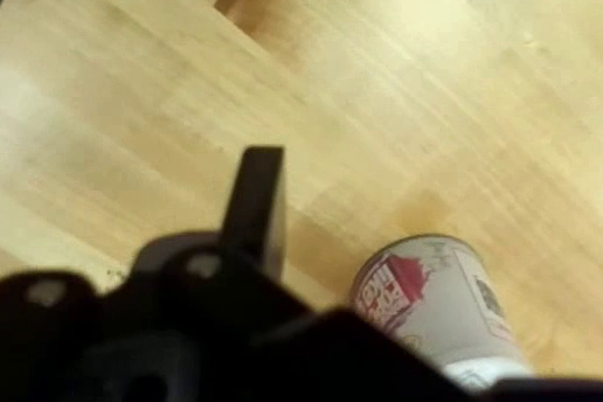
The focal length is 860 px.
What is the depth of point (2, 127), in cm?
37.4
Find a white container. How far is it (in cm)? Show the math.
Pixel: (418, 293)
Edges: (376, 253), (525, 358)
Size in pixels = √((525 - 376)² + (358 - 253)²) = 182 px
Real size ≈ 9.2 cm
Depth = focal length · real size / size in pixels = 860 · 9.2 / 182 = 43.5 cm
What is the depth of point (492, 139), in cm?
42.6
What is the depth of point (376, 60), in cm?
39.3
